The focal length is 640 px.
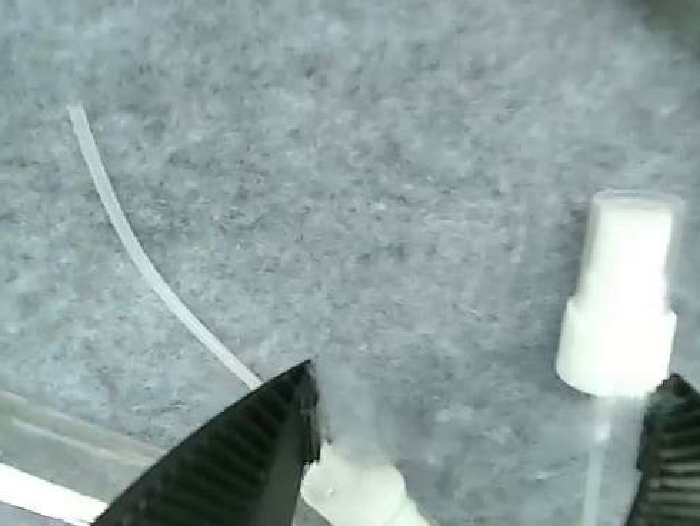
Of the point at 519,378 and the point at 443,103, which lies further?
the point at 519,378

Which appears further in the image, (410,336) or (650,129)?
(410,336)

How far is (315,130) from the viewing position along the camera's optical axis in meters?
0.144

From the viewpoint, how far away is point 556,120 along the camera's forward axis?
14.1cm

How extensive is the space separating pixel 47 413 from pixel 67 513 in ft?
0.120

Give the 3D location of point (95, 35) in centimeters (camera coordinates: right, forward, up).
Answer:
(-5.4, 13.7, 4.8)

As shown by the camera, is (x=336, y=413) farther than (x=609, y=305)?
Yes

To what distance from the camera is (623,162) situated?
0.144 meters

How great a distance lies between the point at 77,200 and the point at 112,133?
1.9 centimetres

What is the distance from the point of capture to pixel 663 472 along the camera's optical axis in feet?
0.298

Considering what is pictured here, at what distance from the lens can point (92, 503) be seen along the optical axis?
190 mm

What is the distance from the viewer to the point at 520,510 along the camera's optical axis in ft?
0.611

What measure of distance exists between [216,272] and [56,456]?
0.079 meters

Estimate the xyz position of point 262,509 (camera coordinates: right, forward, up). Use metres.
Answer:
(-0.013, 0.097, -0.038)

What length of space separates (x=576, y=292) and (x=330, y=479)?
0.254 feet

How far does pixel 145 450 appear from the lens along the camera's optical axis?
18.2cm

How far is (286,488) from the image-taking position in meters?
0.111

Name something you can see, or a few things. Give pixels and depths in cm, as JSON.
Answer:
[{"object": "loose tube", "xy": [150, 268], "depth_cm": 15.9}]
